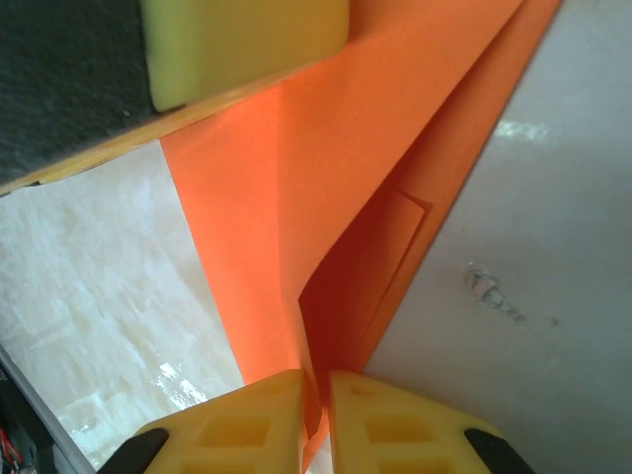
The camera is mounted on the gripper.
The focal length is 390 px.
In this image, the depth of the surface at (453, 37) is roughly 6.1 centimetres.
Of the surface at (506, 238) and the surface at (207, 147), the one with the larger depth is the surface at (207, 147).
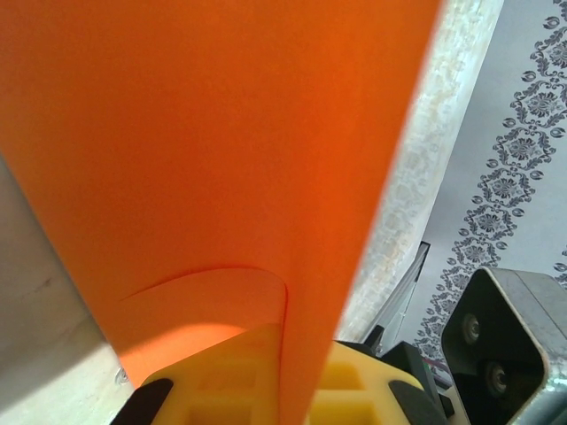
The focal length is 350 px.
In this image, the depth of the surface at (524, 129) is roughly 46.4 centimetres.
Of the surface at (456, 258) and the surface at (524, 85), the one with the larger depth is the surface at (456, 258).
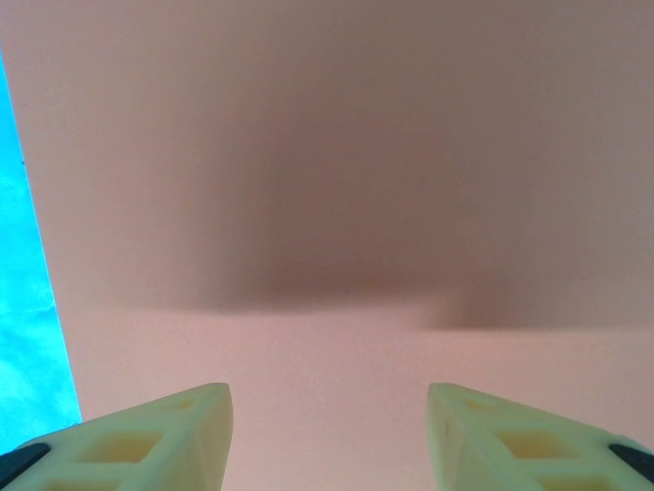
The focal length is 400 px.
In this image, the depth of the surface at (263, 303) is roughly 11.3 centimetres.
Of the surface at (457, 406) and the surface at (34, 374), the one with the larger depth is the surface at (34, 374).
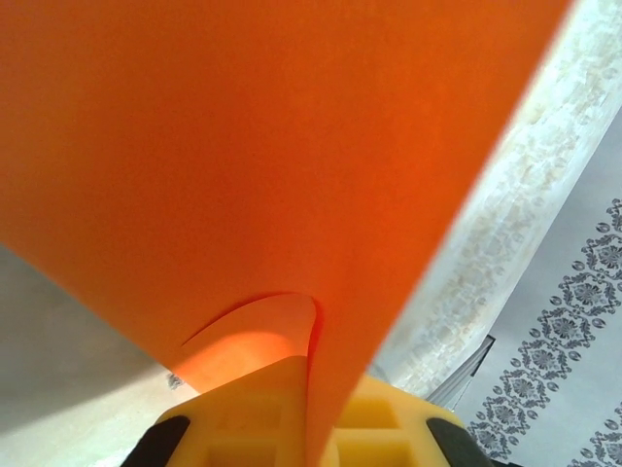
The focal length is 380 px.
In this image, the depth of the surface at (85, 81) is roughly 5.7 centimetres.
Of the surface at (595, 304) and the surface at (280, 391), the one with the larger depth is the surface at (595, 304).
